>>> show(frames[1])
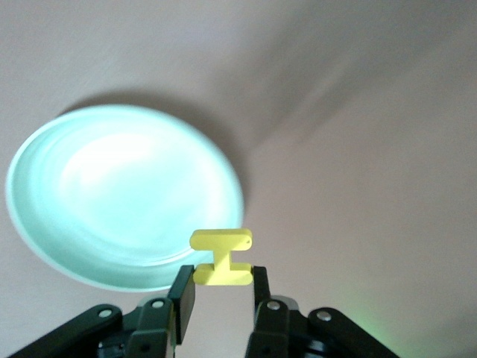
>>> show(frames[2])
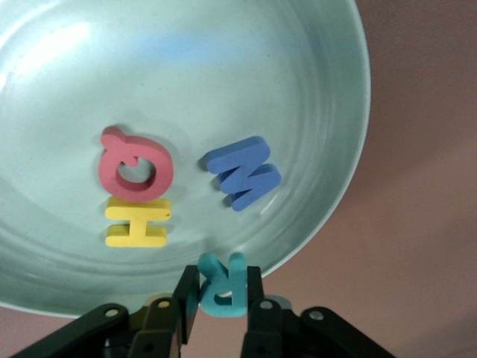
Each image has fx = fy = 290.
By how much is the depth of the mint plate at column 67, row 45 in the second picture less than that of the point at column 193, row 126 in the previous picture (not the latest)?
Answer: 14.7 cm.
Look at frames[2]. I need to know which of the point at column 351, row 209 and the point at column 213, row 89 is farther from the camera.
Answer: The point at column 351, row 209.
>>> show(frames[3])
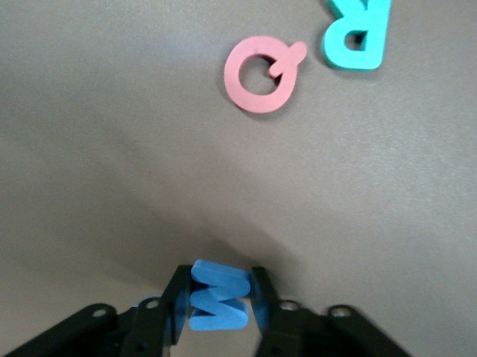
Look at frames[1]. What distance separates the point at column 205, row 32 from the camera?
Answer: ~21.7 cm.
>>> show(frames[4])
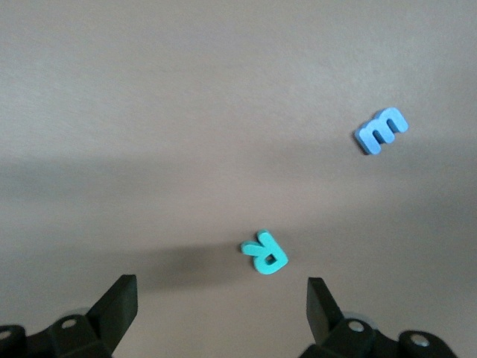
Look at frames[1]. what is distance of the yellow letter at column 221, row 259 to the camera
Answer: ~14.6 cm.
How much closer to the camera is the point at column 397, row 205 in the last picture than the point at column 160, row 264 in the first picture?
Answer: 6.9 cm.
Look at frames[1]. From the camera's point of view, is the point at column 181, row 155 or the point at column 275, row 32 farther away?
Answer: The point at column 181, row 155.
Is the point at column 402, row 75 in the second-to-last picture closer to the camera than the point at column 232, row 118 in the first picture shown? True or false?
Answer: True.
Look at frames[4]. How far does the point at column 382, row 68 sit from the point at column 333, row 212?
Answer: ~12.1 cm.
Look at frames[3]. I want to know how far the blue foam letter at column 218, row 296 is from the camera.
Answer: ~14.9 cm.
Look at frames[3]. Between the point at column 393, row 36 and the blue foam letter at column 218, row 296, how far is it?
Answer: ~14.8 cm.
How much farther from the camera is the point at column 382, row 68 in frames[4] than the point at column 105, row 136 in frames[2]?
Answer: 10.4 cm.
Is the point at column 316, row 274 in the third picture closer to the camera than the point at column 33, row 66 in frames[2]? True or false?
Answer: False.
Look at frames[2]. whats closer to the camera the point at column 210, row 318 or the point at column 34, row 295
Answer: The point at column 34, row 295.
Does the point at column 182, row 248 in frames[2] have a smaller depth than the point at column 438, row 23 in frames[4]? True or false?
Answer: True.
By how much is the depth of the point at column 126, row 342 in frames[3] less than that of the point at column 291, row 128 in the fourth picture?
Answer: 14.0 cm.
